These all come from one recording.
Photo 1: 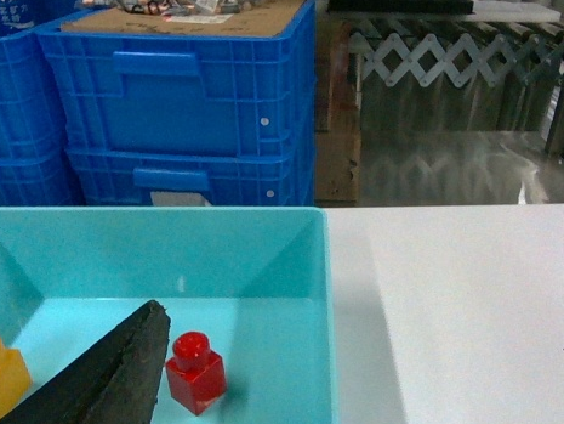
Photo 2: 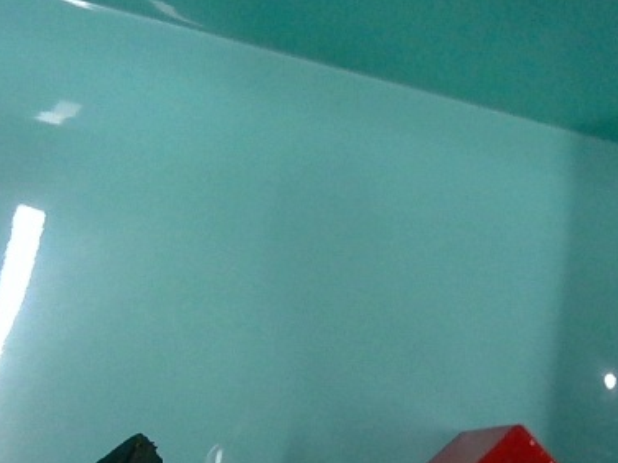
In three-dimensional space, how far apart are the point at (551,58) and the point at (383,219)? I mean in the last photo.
Around 2.3 in.
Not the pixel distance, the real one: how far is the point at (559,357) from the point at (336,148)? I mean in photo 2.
Around 3.2 in.
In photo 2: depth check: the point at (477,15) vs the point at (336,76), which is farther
The point at (336,76) is the more distant one.
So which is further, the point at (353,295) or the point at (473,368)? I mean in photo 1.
The more distant is the point at (353,295).
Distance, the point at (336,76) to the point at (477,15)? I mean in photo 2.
1.7 in or so.
